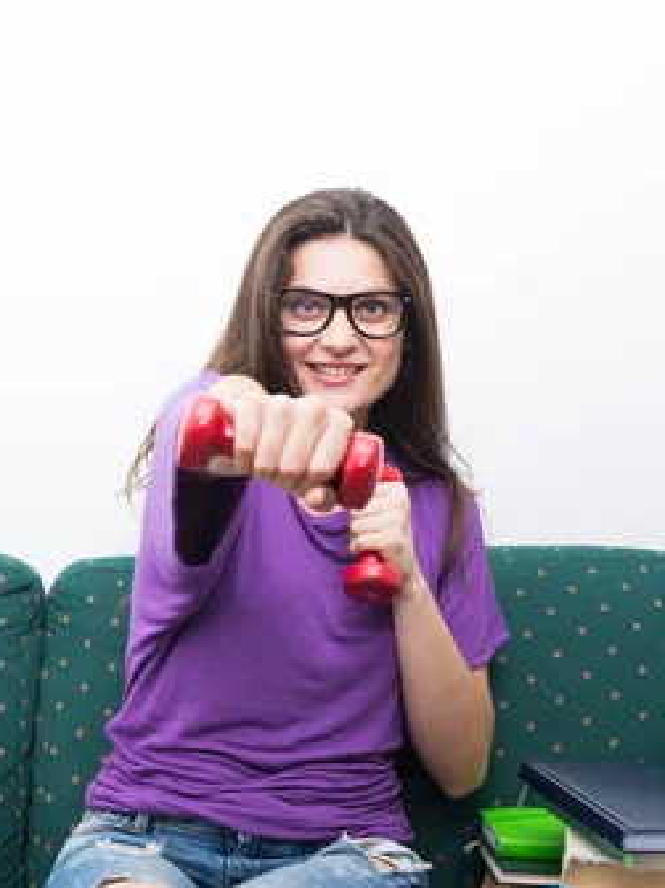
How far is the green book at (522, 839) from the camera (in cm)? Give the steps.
Edges: (482, 838), (564, 838)
Physical size ≈ 9.7 cm
Size in pixels = 564 - 482 = 82 px
Focal length ≈ 1280 px
Distance from the camera = focal length × physical size / size in pixels = 1280 × 9.7 / 82 = 151.4 cm
